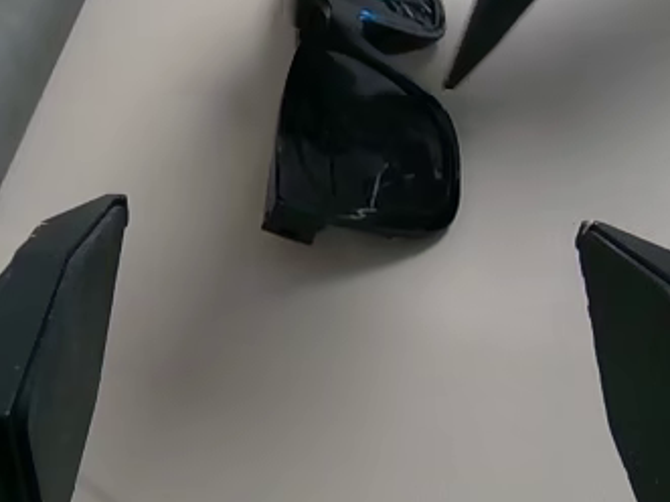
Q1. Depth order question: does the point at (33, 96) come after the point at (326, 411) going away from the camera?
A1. yes

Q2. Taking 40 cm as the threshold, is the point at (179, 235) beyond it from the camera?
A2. no

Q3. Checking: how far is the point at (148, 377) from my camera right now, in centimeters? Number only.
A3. 18.5

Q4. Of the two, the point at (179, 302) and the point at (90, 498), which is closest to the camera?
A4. point at (90, 498)

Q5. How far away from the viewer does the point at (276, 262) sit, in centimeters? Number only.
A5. 20.9

